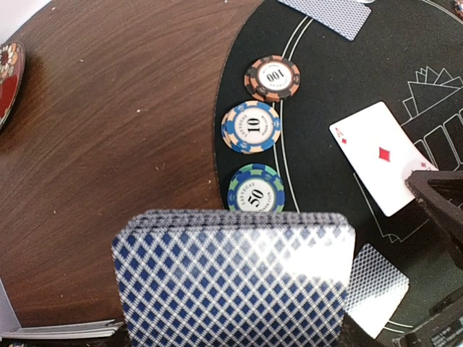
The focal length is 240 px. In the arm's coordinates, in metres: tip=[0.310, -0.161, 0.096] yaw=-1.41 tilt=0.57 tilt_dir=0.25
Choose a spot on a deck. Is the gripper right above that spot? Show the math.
Deck: pixel (231, 282)
Spot straight below the gripper: (240, 306)
Error right in the picture ≈ 0.001 m
Error up in the picture ≈ 0.023 m
Picture right, in the arm's axes = (cos(yaw), sin(yaw)) = (cos(-1.41), sin(-1.41)) = (0.160, -0.987)
Picture up, in the arm's axes = (-sin(yaw), cos(yaw)) = (0.987, 0.160)
Move = error right · picture right + error up · picture up = 0.001 · (0.160, -0.987) + 0.023 · (0.987, 0.160) = (0.023, 0.003) m
New position = tip + move = (0.310, -0.161) + (0.023, 0.003) = (0.333, -0.158) m
Distance to move = √(0.023² + 0.003²) = 0.023 m
Lined up (within 0.02 m)? 0.023 ≥ 0.02, so no
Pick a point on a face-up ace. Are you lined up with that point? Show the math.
Face-up ace: pixel (380, 155)
Spot straight below the gripper: (240, 306)
Error right in the picture ≈ 0.111 m
Error up in the picture ≈ 0.085 m
Picture right, in the arm's axes = (cos(yaw), sin(yaw)) = (cos(-1.41), sin(-1.41)) = (0.160, -0.987)
Picture up, in the arm's axes = (-sin(yaw), cos(yaw)) = (0.987, 0.160)
Move = error right · picture right + error up · picture up = 0.111 · (0.160, -0.987) + 0.085 · (0.987, 0.160) = (0.102, -0.096) m
New position = tip + move = (0.310, -0.161) + (0.102, -0.096) = (0.412, -0.257) m
Distance to move = √(0.102² + (-0.096)²) = 0.140 m
Lined up (within 0.02 m)? 0.140 ≥ 0.02, so no
